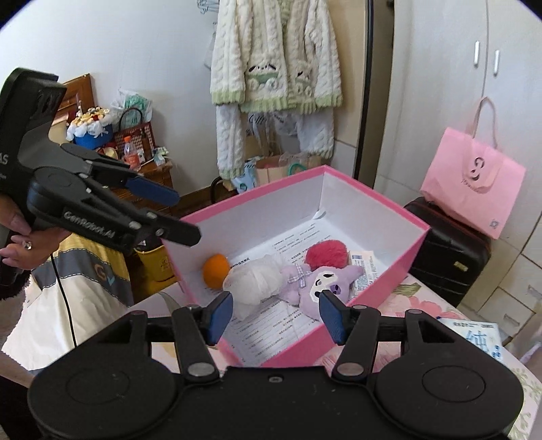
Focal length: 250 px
What's the camera depth reading for point (274, 360)?
6.9 in.
Checking: how far is point (274, 360) from point (168, 231)?
4.9 in.
Tell me the distance between the camera and point (418, 226).
11.8 in.
